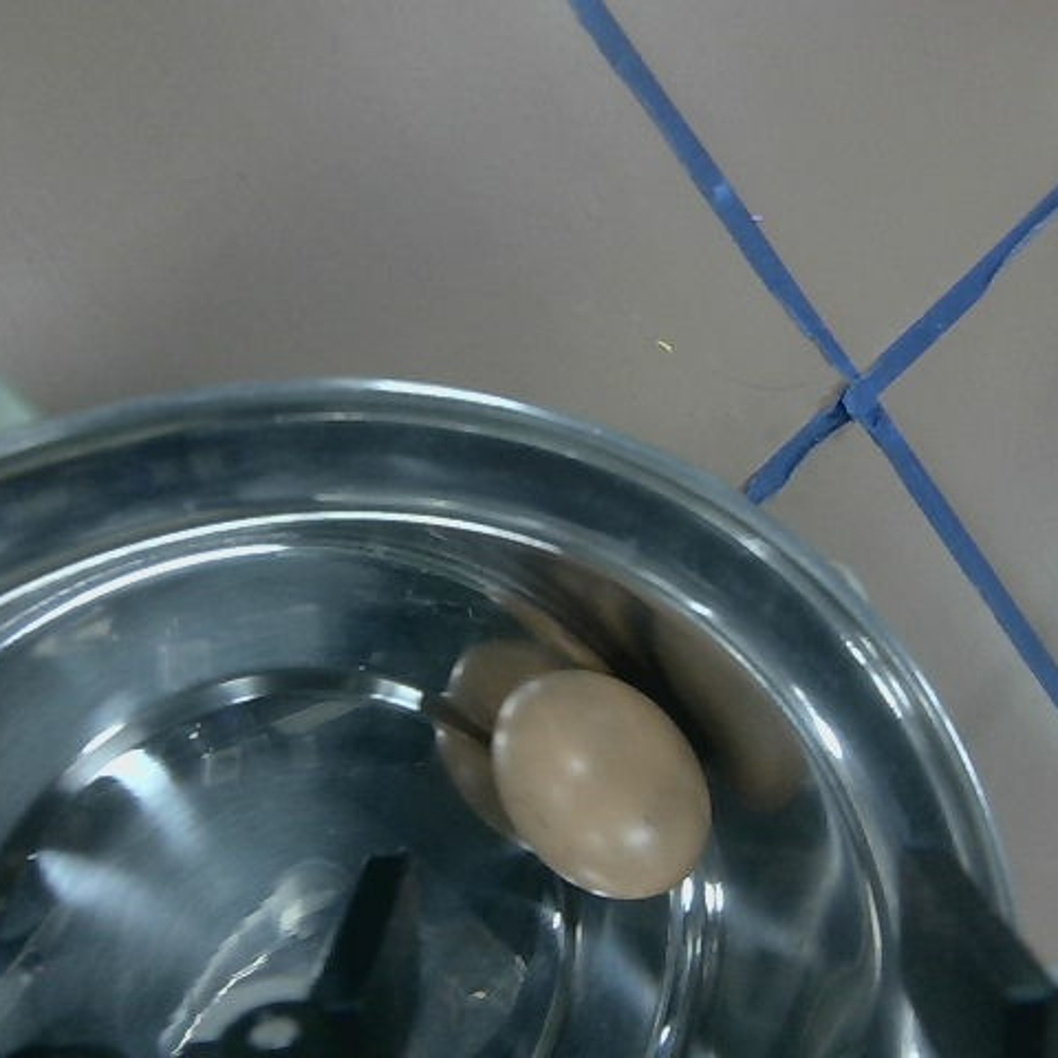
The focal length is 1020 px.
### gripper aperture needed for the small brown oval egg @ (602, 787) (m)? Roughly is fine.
0.06

